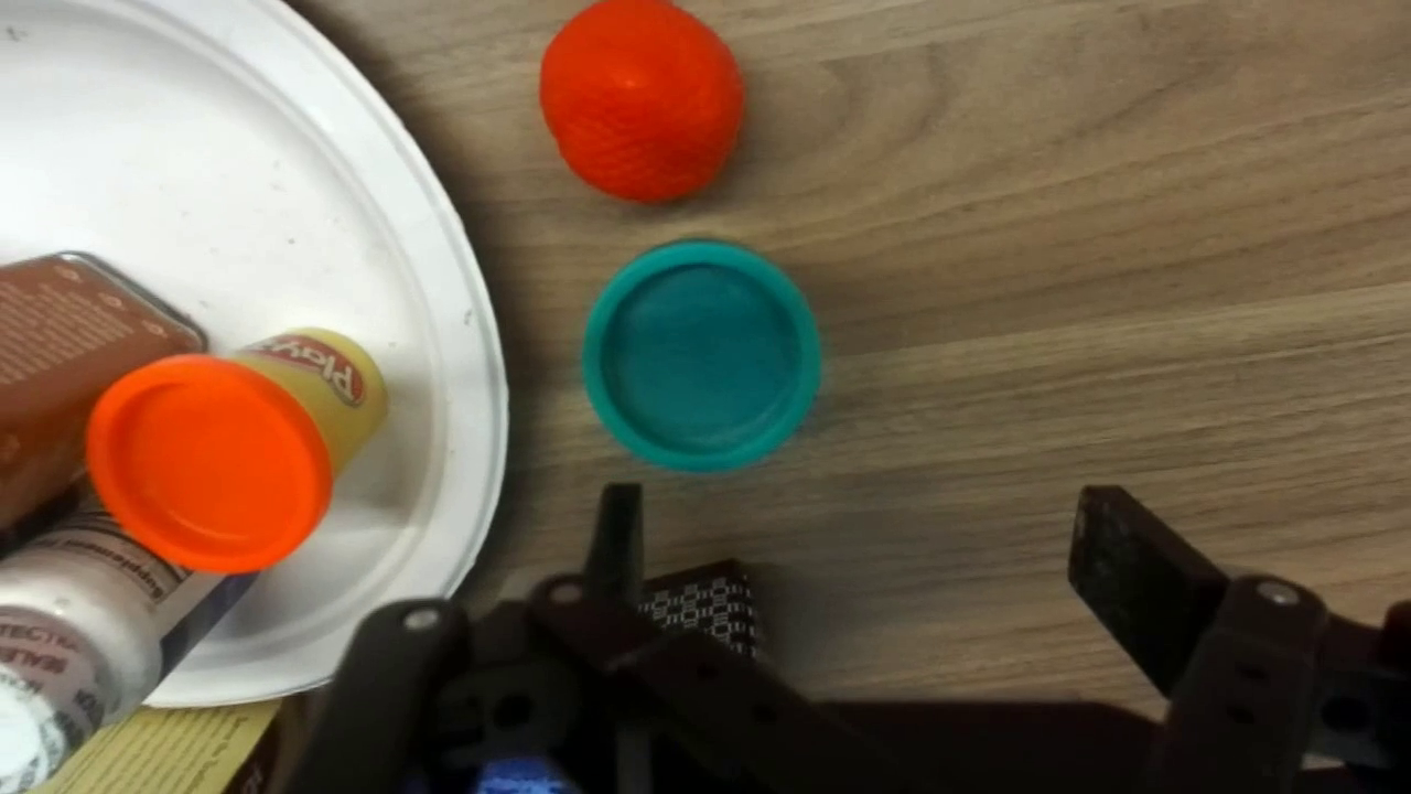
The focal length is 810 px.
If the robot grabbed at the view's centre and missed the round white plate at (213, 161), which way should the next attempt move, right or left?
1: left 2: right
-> 1
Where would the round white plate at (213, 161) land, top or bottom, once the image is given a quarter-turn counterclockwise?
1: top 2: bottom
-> 2
